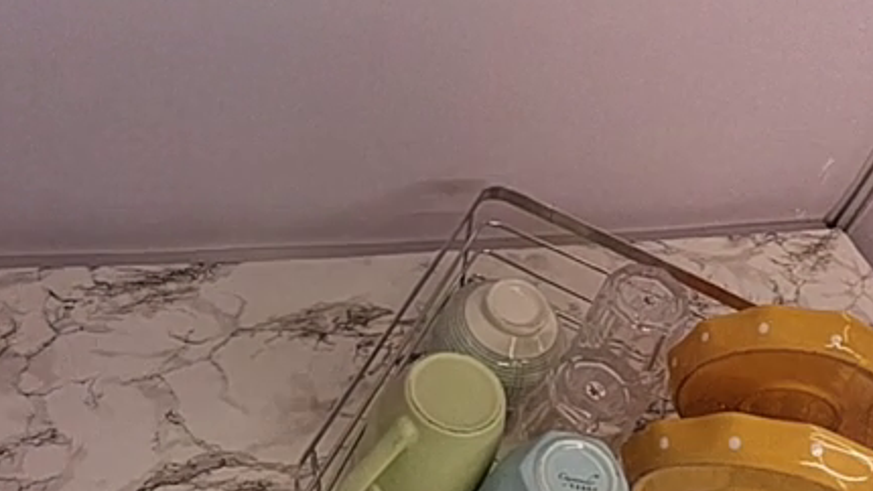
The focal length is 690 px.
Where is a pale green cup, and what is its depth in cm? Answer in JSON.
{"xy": [435, 425], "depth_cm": 34.8}
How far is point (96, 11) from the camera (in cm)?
41.3
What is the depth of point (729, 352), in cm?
40.8
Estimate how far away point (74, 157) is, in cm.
48.2
